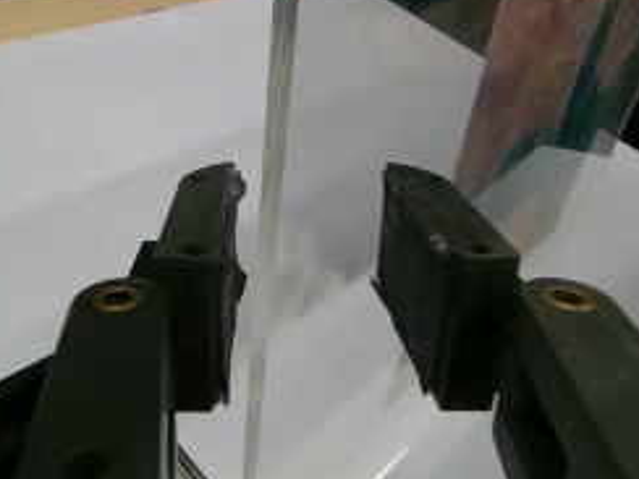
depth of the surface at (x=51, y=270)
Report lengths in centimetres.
28.0
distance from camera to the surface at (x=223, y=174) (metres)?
0.109
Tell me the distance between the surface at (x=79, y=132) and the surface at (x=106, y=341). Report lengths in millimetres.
332
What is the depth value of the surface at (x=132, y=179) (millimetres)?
340
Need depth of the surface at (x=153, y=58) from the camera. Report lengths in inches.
17.2
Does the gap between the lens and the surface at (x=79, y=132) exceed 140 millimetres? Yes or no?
Yes
